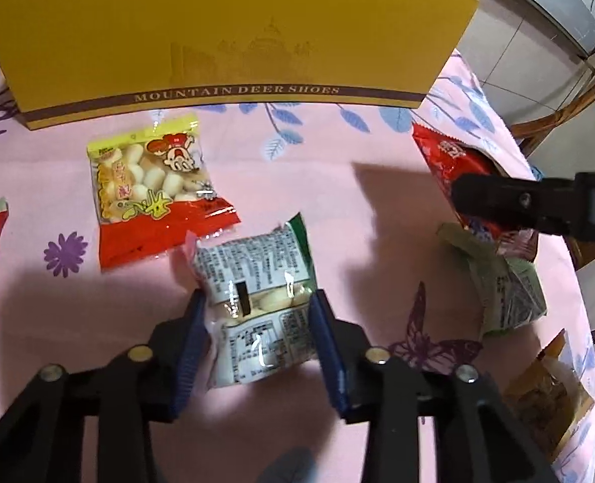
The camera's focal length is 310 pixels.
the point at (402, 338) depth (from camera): 0.150m
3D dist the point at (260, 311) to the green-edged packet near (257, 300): 0.004m
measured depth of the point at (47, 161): 0.140m
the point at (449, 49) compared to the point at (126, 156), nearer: the point at (126, 156)
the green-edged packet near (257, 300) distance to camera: 0.123m
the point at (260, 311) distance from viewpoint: 0.122m
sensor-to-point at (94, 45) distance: 0.117m
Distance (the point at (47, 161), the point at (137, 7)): 0.110m
